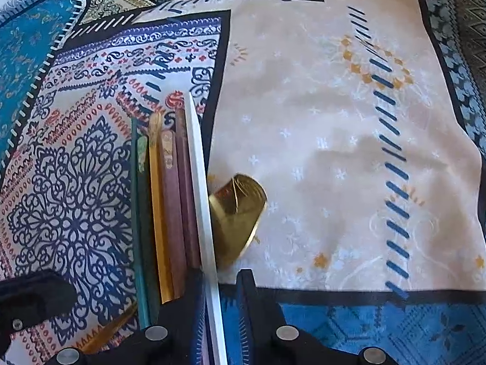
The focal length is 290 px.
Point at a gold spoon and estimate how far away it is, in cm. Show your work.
Location: (240, 213)
Edge pixels: (211, 224), (258, 219)
Size in the image = sqrt((258 - 211)^2 + (224 - 219)^2) = 47 px
True size: about 2.2 cm
Distance = focal length * true size / size in the image = 290 * 2.2 / 47 = 13.6 cm
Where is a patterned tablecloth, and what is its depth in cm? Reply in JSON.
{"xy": [339, 144], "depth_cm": 13.8}
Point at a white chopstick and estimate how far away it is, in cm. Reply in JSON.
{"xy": [211, 255], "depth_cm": 12.3}
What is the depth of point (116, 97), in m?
0.177
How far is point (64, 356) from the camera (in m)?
0.064
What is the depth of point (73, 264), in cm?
15.2
